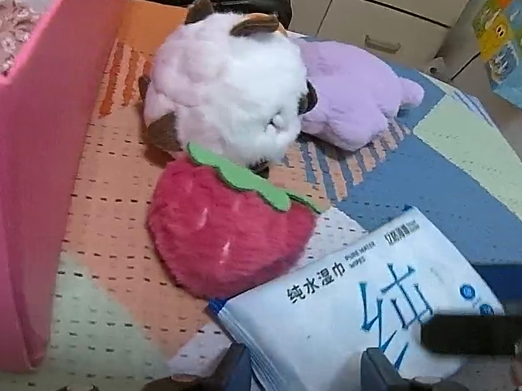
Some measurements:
Q: If this photo were flipped top to bottom, would the purple plush at (361, 91) appear to the left or right of the red strawberry plush at (226, 230)?
[A] left
[B] right
A: B
Q: Would 'it's to the left of the red strawberry plush at (226, 230)' be a correct hint for locating the purple plush at (361, 91) in this photo?
[A] no
[B] yes
A: A
Q: Suppose someone insists the red strawberry plush at (226, 230) is not closer to the camera than the purple plush at (361, 91). Are they right or wrong?
[A] wrong
[B] right
A: A
